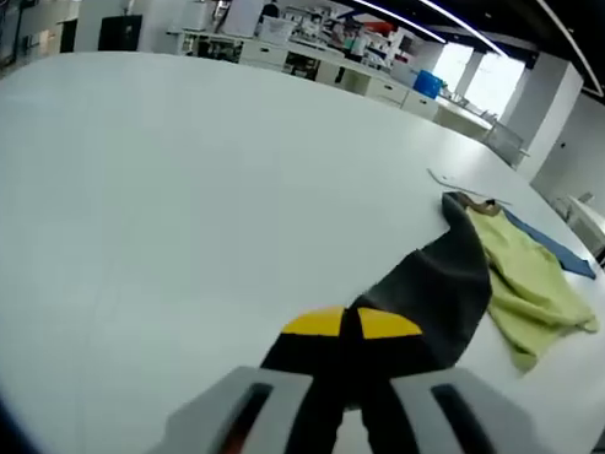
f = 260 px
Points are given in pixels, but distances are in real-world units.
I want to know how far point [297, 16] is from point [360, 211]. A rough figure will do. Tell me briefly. Around 625 cm, point to point.
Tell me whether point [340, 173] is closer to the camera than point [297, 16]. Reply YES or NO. YES
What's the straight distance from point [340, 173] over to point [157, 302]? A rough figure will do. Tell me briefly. Straight line: 30 cm.
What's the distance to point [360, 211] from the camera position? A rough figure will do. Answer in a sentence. It's roughly 31 cm from the lens.
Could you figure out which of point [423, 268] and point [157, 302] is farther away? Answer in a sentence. It would be point [423, 268].
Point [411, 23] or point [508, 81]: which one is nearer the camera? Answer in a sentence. Point [508, 81] is nearer the lens.
